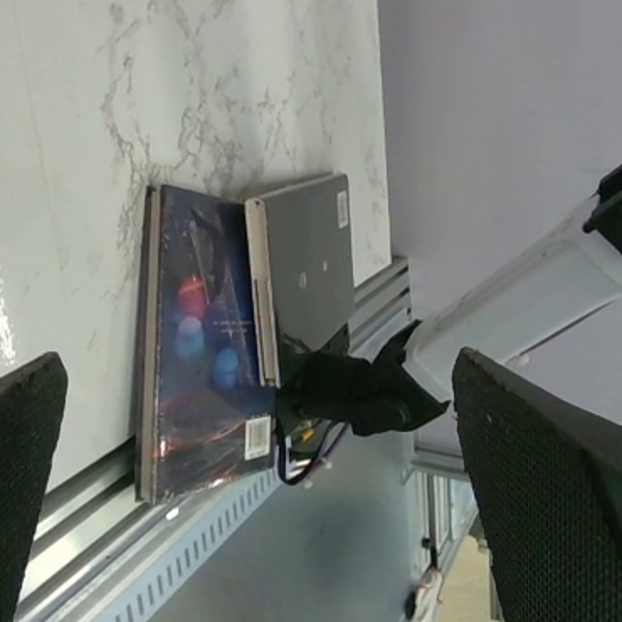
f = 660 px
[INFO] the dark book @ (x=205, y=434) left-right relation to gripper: Left
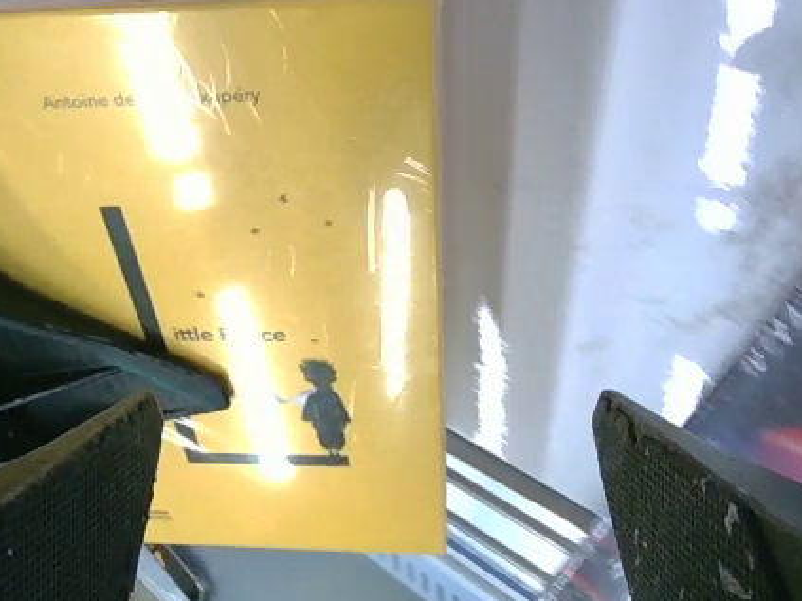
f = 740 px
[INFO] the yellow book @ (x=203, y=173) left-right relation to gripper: Left
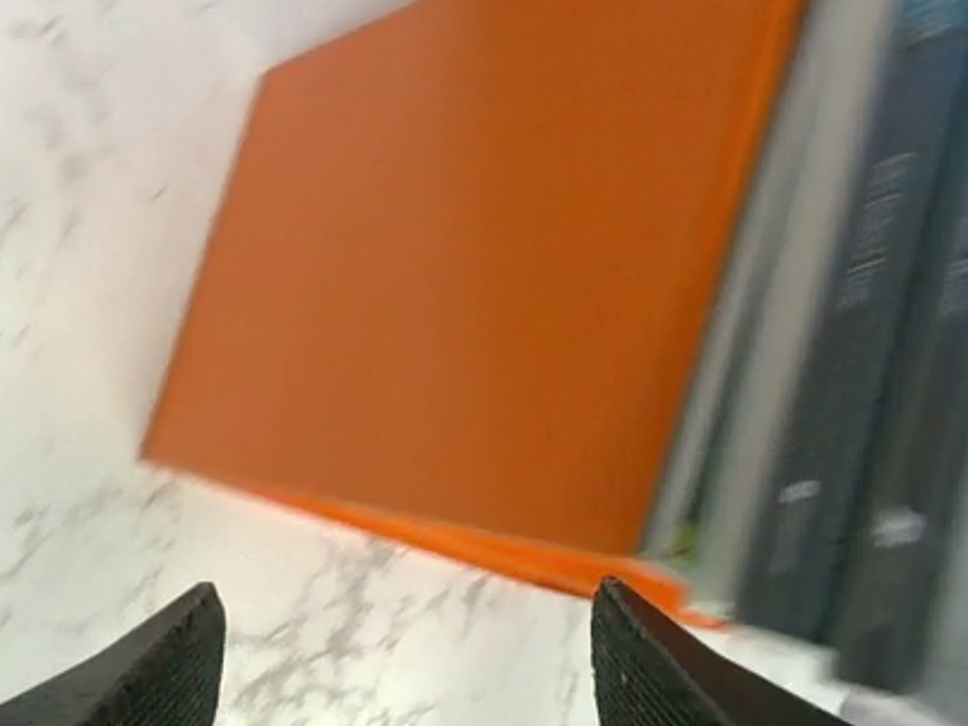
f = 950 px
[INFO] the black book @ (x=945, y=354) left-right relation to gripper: Right
